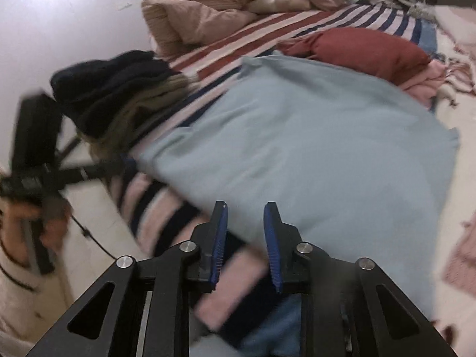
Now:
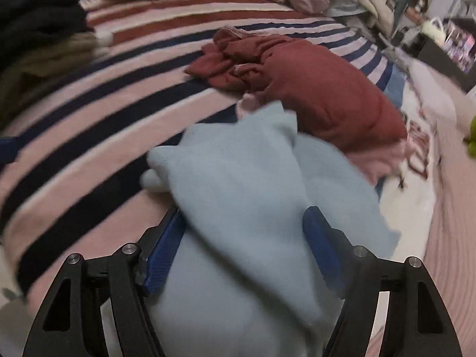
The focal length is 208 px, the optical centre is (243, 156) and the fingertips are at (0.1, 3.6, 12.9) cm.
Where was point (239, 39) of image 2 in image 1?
[292, 46]
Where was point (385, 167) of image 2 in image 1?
[429, 90]
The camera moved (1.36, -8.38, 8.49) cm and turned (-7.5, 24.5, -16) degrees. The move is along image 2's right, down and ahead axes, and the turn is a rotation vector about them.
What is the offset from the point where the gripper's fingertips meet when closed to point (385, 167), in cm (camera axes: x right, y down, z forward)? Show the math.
Match in image 1: (429, 90)
Lens distortion: too large to triangulate
Depth ~ 22.8 cm
Right of the camera ~ 18.8 cm
Down from the camera ~ 1.5 cm
From the fingertips = (right, down, depth) - fingertips = (18.8, 1.5, 22.8) - (0.1, 3.6, 12.9) = (18.7, -2.1, 9.9) cm
Is that point where the fingertips would close? no
